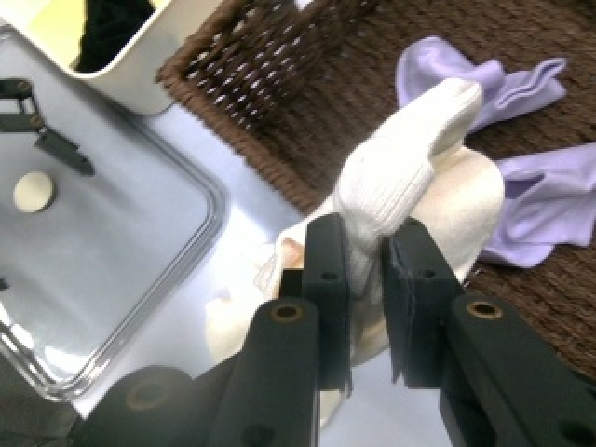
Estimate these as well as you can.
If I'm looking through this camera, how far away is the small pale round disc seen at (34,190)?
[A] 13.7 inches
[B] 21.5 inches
[A]
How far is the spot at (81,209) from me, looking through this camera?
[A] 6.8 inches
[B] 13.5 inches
[B]
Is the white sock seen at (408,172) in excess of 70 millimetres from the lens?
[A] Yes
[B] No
[A]
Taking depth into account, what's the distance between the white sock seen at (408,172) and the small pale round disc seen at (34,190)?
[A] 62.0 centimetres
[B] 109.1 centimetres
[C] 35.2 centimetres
[C]
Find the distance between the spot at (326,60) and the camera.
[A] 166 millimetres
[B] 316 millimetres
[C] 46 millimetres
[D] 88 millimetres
[B]
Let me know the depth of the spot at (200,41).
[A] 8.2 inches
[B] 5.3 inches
[A]
